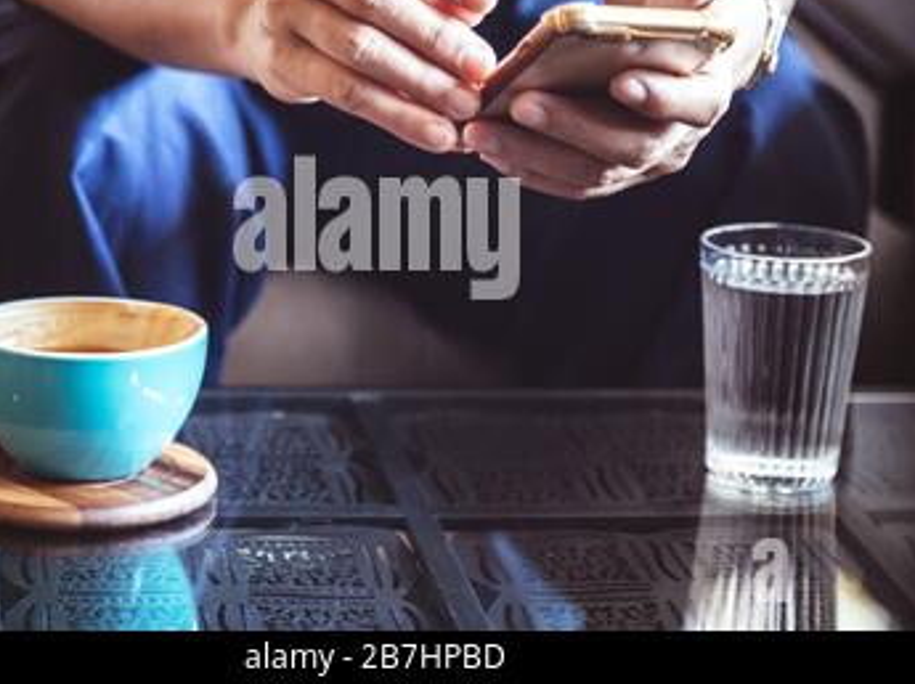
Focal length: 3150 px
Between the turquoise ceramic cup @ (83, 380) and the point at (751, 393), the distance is 0.30 m.
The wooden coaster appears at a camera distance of 1.30 m.
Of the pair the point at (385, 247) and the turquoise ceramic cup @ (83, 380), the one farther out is the point at (385, 247).
